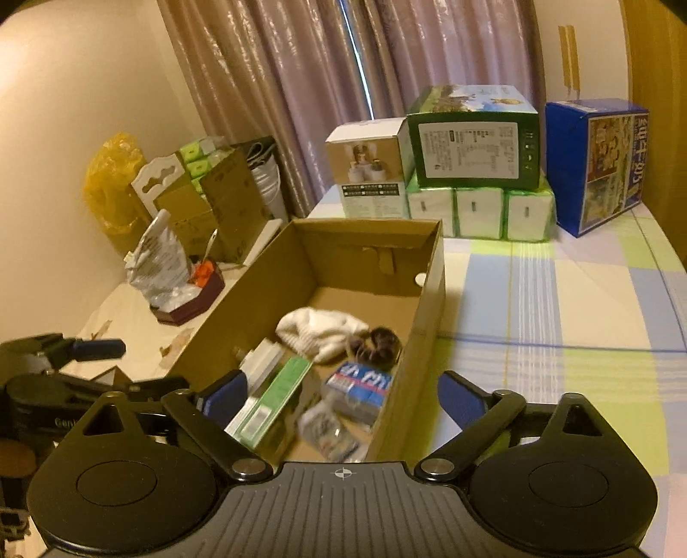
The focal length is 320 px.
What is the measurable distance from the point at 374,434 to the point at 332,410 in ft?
0.492

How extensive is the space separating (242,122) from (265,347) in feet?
5.667

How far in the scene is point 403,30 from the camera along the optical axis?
1.010 metres

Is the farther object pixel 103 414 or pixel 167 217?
pixel 167 217

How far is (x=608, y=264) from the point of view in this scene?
1.297 ft

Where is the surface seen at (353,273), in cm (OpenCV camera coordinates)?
(1.6, -3.5, 47.4)

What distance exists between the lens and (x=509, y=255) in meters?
0.473

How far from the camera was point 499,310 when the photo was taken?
0.405m

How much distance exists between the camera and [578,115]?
326mm

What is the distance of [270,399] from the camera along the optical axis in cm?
32.1

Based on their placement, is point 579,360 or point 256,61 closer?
point 579,360

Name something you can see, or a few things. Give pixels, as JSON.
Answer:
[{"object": "cardboard box", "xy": [423, 343]}]

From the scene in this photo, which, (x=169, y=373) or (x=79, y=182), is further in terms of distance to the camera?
(x=79, y=182)

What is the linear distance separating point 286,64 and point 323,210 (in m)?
1.111

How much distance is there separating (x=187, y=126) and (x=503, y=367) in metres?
2.096

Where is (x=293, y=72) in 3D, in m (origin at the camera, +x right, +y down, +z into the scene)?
(-0.240, -1.106, 1.287)

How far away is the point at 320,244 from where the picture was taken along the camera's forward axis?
45.9 centimetres

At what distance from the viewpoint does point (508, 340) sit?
0.367 metres
